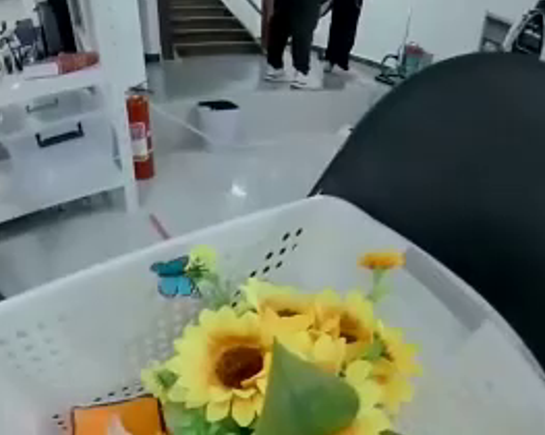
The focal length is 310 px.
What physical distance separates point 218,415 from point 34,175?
3.920 ft

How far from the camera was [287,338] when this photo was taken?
7.61 inches

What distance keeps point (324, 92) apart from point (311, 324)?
244.1 cm

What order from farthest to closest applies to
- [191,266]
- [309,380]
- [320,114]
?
1. [320,114]
2. [191,266]
3. [309,380]

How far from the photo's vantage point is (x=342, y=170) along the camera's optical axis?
327mm

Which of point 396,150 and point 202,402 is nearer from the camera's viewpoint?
point 202,402

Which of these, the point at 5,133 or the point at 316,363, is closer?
the point at 316,363

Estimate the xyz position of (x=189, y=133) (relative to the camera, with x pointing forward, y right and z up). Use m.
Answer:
(1.990, -0.478, 0.536)

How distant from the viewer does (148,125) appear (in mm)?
1485

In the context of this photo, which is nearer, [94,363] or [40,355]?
[40,355]

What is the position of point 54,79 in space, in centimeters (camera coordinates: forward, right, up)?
(92.1, -67.1, 53.0)

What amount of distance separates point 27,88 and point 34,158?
25.1 centimetres

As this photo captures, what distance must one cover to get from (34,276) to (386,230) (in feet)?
3.723

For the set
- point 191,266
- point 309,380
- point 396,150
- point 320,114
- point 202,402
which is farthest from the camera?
point 320,114

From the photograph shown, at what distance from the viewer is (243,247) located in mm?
267

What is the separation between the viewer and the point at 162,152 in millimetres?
1903

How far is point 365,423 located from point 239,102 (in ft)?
6.707

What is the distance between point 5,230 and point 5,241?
3.42 inches

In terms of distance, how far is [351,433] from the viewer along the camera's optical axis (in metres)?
0.158

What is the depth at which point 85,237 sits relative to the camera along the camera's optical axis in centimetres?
113.4

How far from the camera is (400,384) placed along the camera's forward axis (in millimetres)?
195

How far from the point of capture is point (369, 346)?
0.635 ft

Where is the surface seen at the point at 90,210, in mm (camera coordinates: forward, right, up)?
(1297, -804, 74)
